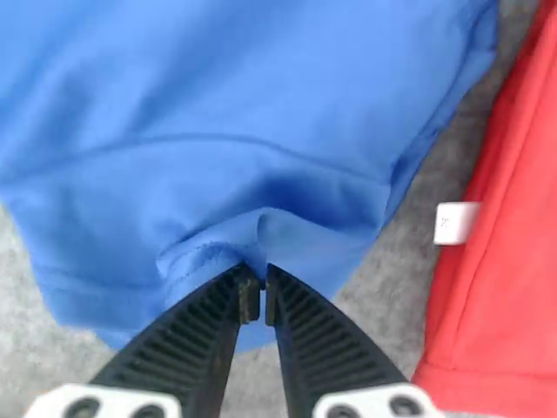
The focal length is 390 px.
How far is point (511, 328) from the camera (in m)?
0.152
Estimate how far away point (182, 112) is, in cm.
13.5
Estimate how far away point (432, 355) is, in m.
0.154
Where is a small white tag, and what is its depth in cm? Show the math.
Pixel: (454, 223)
Opposite edges: (456, 202), (456, 245)
Apparent size = 245 - 202 = 43 px
True size: about 1.6 cm
Distance from the camera = focal length * true size / apparent size = 390 * 1.6 / 43 = 14.5 cm
